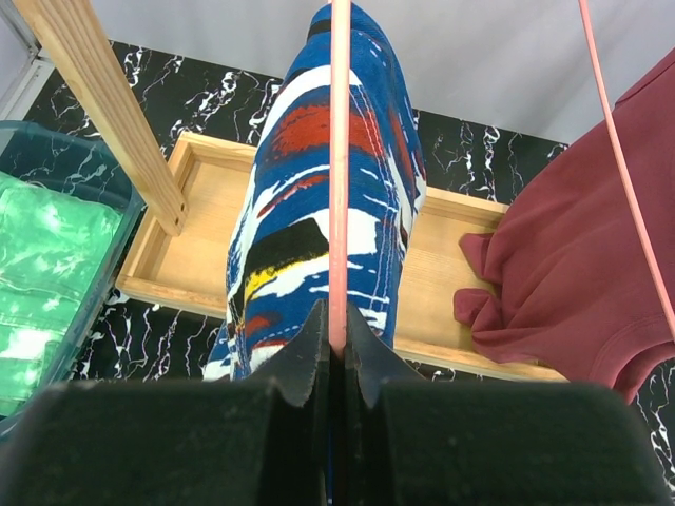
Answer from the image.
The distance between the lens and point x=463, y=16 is 0.539 metres.
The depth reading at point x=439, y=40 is 0.579 metres.
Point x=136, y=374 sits 0.504 metres from the camera.
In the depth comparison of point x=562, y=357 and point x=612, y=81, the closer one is point x=562, y=357.
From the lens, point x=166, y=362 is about 0.513 metres away.
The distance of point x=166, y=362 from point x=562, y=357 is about 0.442 metres.
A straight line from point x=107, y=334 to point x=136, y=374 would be 0.065 metres long.
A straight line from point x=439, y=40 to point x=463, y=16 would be 0.047 metres long.
